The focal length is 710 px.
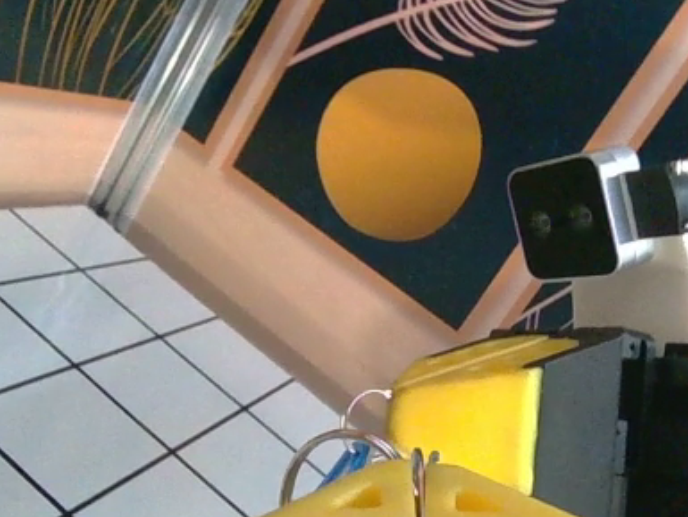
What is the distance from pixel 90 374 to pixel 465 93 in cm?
42.2

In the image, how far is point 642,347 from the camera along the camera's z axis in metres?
0.21

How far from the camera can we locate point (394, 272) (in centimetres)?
74.0

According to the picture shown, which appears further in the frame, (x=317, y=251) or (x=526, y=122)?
(x=317, y=251)

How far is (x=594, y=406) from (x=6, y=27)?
0.58 m

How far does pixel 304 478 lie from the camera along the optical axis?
1.876ft

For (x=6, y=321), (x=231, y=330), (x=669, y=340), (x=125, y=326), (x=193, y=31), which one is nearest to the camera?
(x=669, y=340)

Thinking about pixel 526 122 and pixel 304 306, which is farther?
pixel 304 306

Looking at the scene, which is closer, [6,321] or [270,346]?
[6,321]

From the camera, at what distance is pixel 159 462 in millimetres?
505

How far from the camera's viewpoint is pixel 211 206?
0.81 meters

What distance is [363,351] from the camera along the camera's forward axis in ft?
2.50

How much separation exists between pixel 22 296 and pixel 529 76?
486 mm

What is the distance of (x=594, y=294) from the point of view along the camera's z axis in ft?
0.82

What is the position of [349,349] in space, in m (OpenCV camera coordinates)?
(0.007, 0.098, 0.769)

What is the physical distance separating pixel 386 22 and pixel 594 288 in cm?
52.8

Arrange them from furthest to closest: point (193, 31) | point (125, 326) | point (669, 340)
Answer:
1. point (193, 31)
2. point (125, 326)
3. point (669, 340)

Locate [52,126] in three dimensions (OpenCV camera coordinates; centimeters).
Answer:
(-28.4, -13.0, 71.4)

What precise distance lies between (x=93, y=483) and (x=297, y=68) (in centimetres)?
46.5

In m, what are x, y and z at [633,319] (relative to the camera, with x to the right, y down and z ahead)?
(0.101, 0.021, 0.239)

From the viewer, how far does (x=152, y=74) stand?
78.1 cm

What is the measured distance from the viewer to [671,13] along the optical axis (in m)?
0.61
